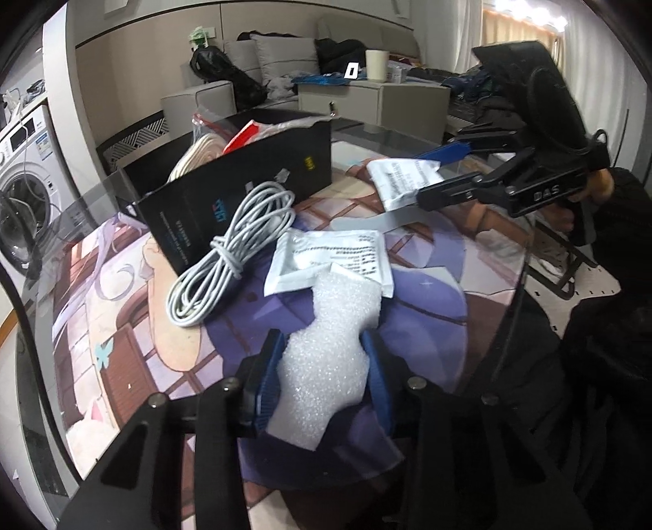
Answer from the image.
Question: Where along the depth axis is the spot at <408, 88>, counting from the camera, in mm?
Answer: approx. 769mm

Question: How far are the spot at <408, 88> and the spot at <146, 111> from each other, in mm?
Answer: approx. 1588mm

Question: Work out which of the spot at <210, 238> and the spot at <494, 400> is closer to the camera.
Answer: the spot at <494, 400>

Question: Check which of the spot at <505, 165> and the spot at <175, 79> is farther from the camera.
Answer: the spot at <175, 79>

